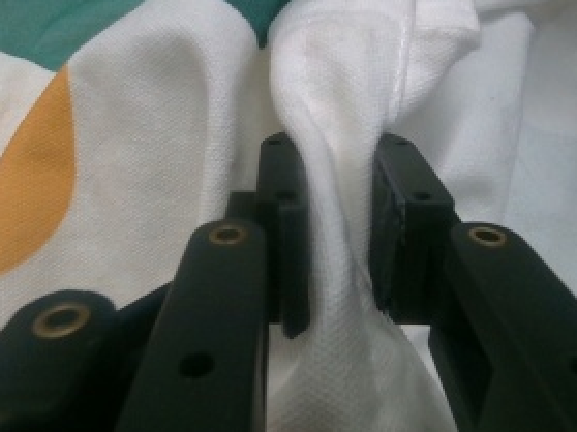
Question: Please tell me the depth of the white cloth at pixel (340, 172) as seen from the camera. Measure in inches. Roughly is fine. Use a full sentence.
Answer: The range from the camera to the white cloth at pixel (340, 172) is 4 inches.

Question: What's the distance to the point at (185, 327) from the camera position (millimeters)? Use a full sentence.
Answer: The z-distance from the camera to the point at (185, 327) is 61 millimeters.

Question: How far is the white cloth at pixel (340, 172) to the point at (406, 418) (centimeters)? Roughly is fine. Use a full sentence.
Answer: Measured in 3D, the distance from the white cloth at pixel (340, 172) to the point at (406, 418) is 5 centimeters.

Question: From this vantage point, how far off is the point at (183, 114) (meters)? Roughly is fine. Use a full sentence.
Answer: The distance from the camera to the point at (183, 114) is 0.12 meters.

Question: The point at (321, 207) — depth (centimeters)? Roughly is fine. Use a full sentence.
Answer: Relative to the camera, the point at (321, 207) sits at a depth of 9 centimeters.

